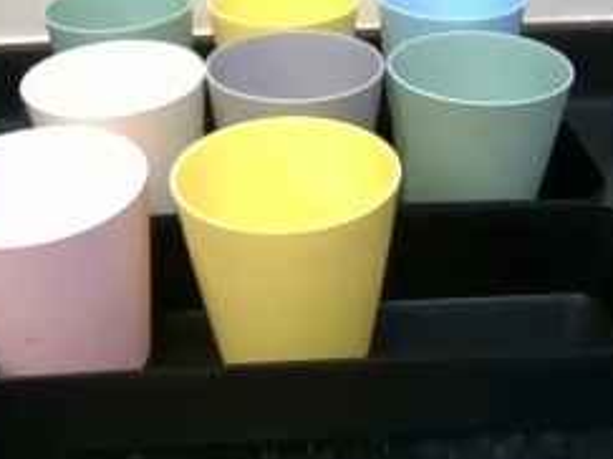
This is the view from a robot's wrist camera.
Input: Please work out how wide the yellow cup at column 286, row 180 is.
Output: 63mm
Input: Say the depth of the pink cup at column 34, row 200.
Output: 290mm
